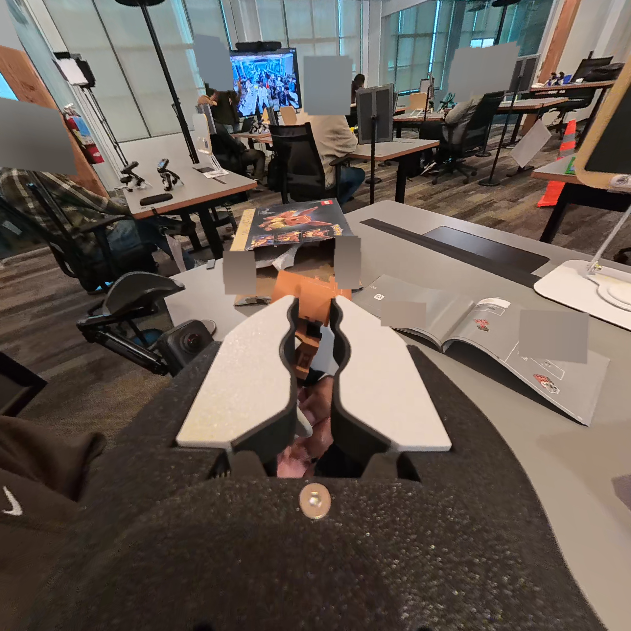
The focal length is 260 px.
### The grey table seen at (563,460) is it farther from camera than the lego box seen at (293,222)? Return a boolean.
false

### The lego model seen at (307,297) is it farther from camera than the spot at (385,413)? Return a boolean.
true

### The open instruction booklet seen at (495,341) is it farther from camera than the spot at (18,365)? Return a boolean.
false

